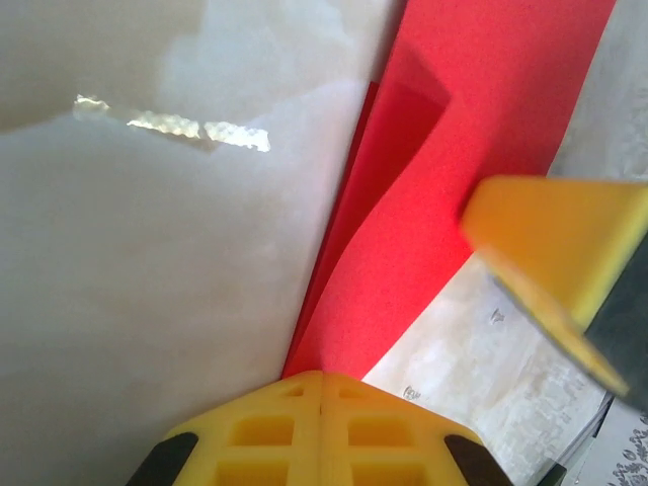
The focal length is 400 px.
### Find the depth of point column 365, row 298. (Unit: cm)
9.3 centimetres

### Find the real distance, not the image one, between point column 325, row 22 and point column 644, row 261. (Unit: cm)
7.3 centimetres

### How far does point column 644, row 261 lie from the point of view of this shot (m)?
0.075 metres

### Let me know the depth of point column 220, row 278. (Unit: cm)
6.8 centimetres

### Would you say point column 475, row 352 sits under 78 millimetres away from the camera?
no

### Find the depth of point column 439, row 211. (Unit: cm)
10.0 centimetres

